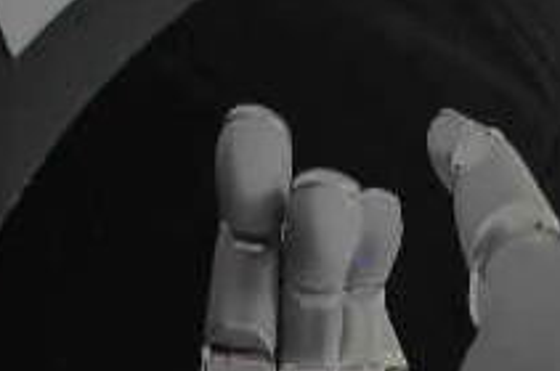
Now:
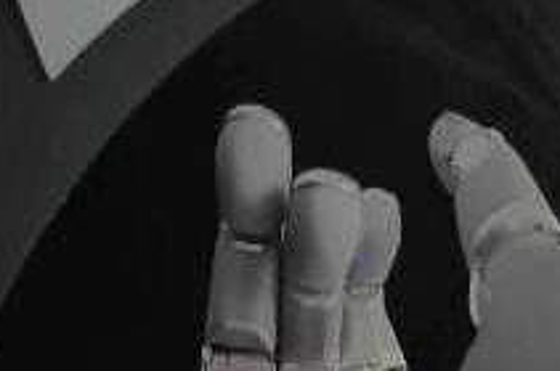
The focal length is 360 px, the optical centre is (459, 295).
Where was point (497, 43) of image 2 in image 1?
[487, 36]
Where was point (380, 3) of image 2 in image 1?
out of view
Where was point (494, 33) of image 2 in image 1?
[484, 25]
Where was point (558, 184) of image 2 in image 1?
[547, 178]
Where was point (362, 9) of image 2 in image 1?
out of view
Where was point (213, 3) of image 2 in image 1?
out of view
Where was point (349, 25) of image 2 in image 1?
[336, 14]
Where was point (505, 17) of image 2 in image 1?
[495, 9]
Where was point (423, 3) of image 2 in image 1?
out of view
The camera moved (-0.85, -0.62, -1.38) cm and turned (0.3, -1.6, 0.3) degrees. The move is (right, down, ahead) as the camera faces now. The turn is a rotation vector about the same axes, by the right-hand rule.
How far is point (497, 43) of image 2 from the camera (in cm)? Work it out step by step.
In image 1: (487, 36)
Lens distortion: too large to triangulate
Estimated depth ≈ 94.9 cm
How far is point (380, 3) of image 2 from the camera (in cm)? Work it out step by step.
In image 1: out of view, so can't triangulate
Estimated depth ≈ 77.6 cm
